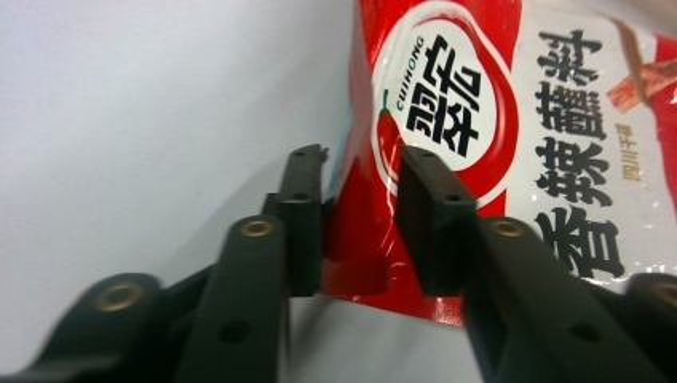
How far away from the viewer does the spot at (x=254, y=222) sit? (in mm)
76 millimeters
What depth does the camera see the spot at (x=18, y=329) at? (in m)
0.09 meters
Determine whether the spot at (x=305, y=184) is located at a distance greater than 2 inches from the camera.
yes
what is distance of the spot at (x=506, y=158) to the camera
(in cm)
13 centimeters
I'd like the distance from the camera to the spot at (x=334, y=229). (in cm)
10 centimeters
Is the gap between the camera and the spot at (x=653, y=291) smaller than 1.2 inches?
no
